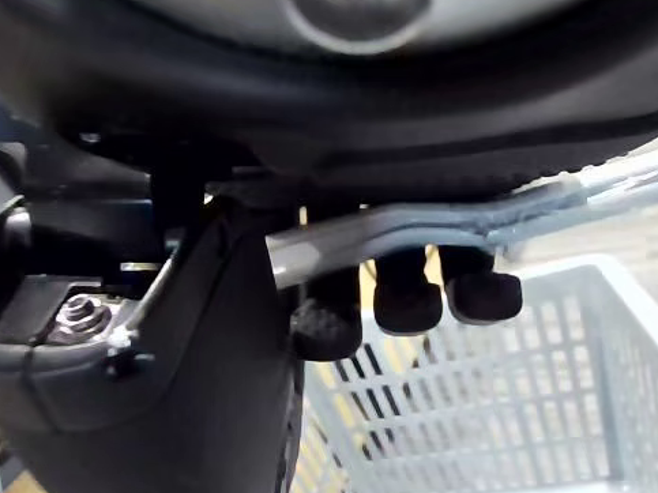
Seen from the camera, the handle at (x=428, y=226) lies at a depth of 9 cm.
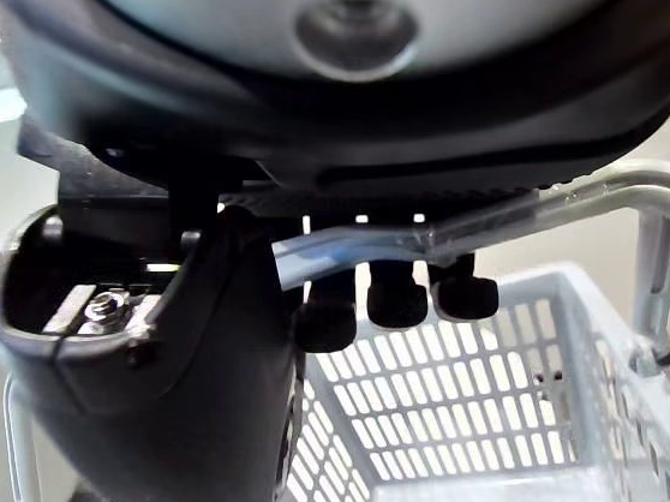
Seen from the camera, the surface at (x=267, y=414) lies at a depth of 8 cm.
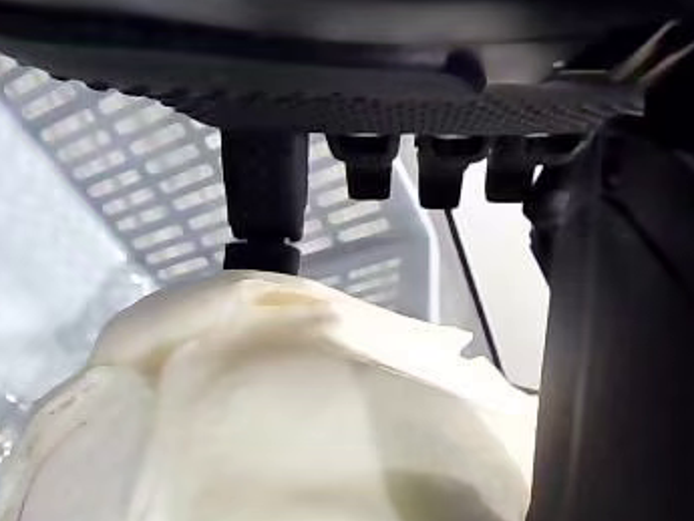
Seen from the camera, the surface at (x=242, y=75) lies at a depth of 6 cm.
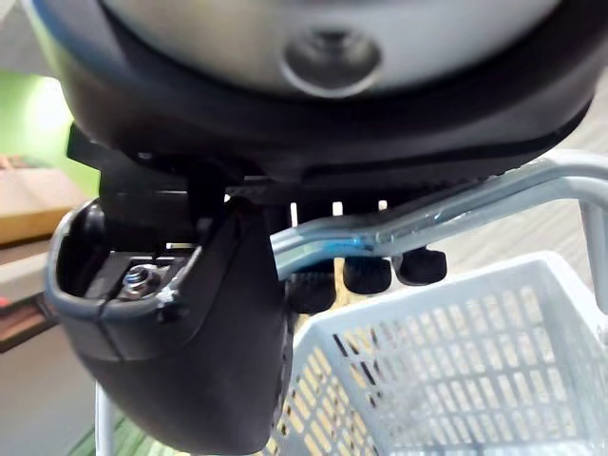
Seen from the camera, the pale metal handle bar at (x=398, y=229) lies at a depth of 9 cm.
